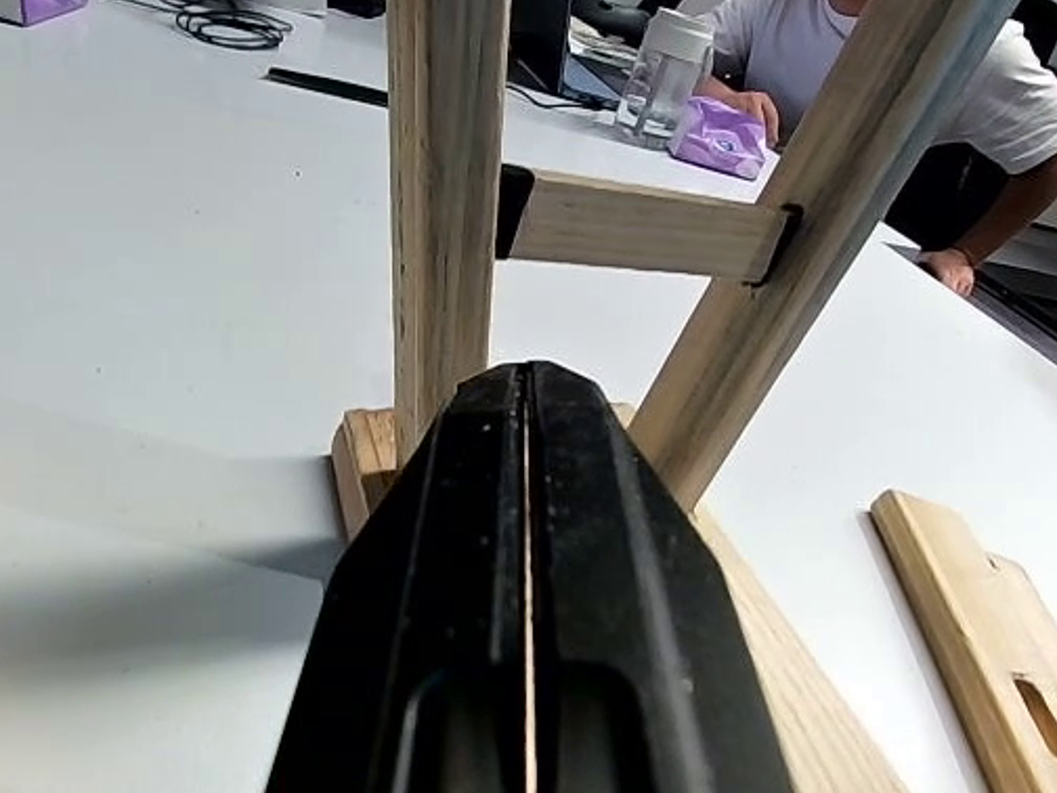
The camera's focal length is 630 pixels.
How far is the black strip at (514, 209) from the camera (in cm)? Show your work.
Real size ≈ 2.3 cm
Endpoints: (511, 255), (518, 165)
Apparent size = √((518 - 511)² + (255 - 165)²) = 90 px
Distance = focal length · real size / apparent size = 630 · 2.3 / 90 = 16.1 cm
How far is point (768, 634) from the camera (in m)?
0.211
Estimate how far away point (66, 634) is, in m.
0.165
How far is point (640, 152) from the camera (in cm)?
76.2
